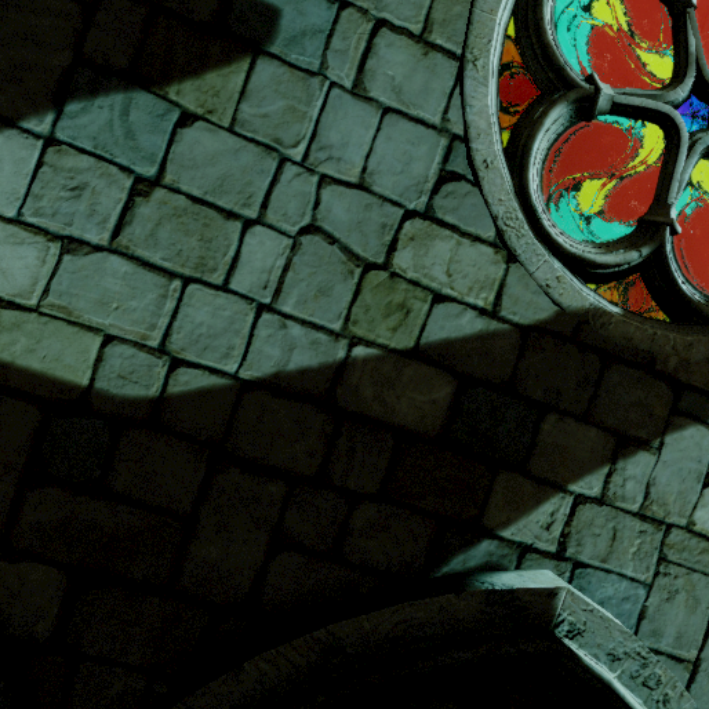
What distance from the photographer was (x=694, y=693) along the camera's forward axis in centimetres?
263

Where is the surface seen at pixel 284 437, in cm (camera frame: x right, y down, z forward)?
(-36, 44, 230)

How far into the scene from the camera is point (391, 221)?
234cm

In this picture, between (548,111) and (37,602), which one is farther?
(548,111)

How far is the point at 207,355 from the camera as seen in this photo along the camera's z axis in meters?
2.24

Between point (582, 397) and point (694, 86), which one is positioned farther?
point (694, 86)

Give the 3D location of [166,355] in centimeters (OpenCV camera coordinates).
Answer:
(-94, 1, 223)

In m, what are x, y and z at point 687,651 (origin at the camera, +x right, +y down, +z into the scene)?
(2.03, 1.81, 2.61)

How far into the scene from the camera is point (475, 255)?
240 cm

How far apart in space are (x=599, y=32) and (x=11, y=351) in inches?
440

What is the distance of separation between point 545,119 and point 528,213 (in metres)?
0.52

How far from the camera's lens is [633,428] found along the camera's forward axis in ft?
8.34

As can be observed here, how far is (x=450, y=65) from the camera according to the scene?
236 centimetres

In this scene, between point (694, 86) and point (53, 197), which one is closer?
point (53, 197)

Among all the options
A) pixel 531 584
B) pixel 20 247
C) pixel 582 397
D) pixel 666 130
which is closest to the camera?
pixel 20 247

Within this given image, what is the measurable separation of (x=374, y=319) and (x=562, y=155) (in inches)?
330

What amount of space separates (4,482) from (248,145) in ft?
6.67

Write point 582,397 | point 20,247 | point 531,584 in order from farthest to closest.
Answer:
point 582,397 → point 531,584 → point 20,247

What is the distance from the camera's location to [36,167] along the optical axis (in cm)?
214

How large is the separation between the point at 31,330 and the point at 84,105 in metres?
1.11

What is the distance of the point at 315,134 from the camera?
7.50 feet

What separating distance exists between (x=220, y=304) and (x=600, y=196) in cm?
913

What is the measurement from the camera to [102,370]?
7.19ft
